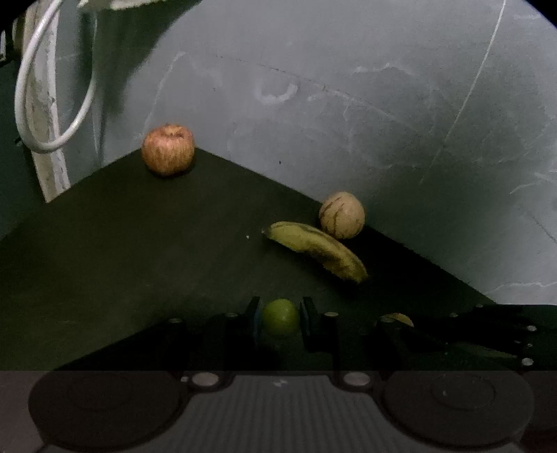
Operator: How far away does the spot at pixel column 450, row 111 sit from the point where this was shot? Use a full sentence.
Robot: The camera is separated from the spot at pixel column 450, row 111 by 8.2 in.
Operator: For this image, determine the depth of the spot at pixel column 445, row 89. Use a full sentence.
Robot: The estimated depth of the spot at pixel column 445, row 89 from the camera is 7.8 in.
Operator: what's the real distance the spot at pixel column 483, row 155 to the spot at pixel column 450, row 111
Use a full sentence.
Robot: The spot at pixel column 483, row 155 and the spot at pixel column 450, row 111 sit about 2.5 in from each other.
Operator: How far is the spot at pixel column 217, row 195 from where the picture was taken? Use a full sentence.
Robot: From where the picture was taken, the spot at pixel column 217, row 195 is about 11.4 in away.
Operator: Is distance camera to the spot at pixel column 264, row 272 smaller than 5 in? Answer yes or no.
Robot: No
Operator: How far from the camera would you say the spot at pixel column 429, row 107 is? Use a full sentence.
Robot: The camera's distance to the spot at pixel column 429, row 107 comes out to 8.6 in.
